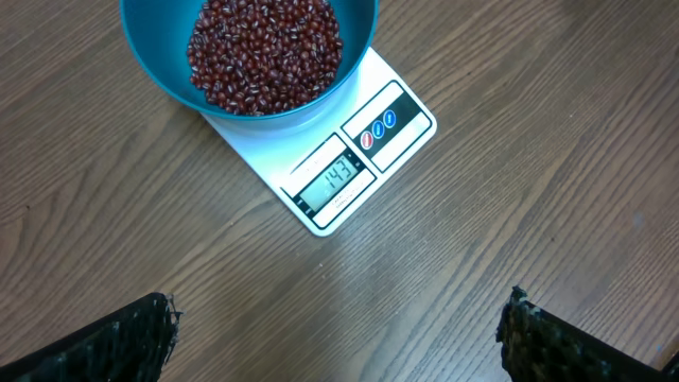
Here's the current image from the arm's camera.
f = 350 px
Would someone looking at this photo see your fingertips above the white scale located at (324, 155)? Nope
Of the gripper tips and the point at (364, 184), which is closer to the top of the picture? The point at (364, 184)
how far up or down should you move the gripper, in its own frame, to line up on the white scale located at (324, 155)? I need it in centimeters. down: 3.1
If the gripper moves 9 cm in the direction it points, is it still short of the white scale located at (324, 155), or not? Yep
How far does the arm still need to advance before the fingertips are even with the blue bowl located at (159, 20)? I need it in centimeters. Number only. 20.6
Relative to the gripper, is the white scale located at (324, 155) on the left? Yep
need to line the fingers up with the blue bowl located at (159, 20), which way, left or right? left
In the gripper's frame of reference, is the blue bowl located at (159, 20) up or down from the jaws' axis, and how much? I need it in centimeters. up: 7.5
